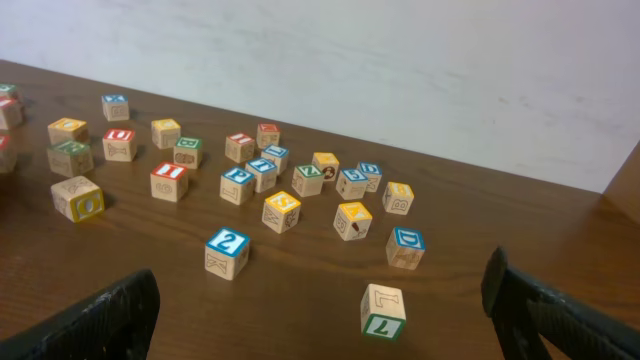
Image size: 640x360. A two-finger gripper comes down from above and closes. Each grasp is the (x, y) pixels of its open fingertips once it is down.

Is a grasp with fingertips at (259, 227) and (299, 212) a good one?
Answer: Yes

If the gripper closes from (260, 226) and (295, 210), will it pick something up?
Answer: Yes

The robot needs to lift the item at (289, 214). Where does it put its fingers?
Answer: [[250, 220], [308, 217]]

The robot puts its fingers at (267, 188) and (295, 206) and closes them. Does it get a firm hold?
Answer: No

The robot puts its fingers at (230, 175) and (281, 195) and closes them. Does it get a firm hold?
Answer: Yes

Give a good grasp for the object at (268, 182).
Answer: [[215, 191], [253, 201]]

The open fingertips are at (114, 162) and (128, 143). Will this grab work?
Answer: Yes

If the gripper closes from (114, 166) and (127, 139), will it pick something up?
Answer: Yes

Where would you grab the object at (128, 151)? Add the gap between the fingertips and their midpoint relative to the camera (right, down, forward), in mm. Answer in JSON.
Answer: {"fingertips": [[98, 149], [143, 155]], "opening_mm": 53, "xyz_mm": [-249, -33, 411]}

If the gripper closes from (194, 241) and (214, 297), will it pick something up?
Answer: No

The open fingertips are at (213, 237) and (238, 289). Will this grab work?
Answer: Yes

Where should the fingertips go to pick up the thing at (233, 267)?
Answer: [[203, 249], [252, 271]]

